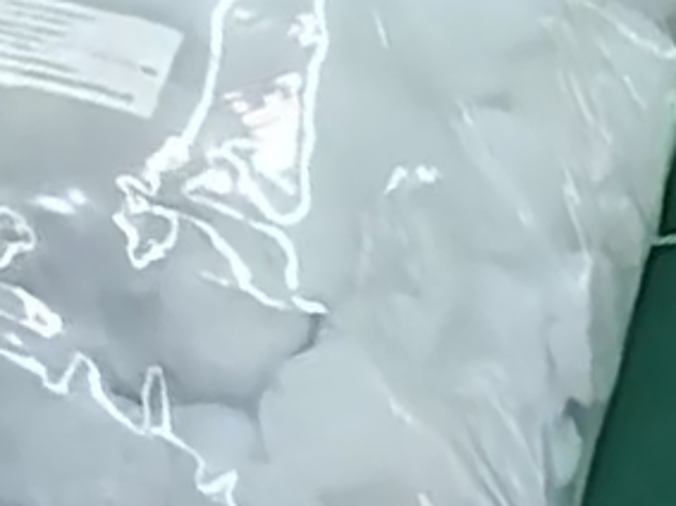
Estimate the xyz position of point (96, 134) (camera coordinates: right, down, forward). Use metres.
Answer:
(-0.054, -0.027, 0.377)

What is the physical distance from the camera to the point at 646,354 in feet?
1.44

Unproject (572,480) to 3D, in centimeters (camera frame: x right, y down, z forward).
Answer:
(5.5, 5.4, 40.2)

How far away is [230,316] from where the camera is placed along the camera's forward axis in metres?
0.40

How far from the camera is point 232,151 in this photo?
366 mm

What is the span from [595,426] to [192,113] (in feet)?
0.42

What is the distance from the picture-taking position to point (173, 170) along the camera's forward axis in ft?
1.20

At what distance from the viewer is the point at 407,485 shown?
0.38m

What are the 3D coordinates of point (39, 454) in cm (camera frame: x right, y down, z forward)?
(-7.5, 5.1, 41.8)

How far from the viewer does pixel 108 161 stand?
0.37 metres

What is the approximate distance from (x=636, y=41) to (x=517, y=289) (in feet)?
0.34

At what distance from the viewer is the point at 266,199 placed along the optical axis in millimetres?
351

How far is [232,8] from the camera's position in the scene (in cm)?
41.9

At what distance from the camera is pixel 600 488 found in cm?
41.6

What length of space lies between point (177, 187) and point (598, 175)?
13.9 cm
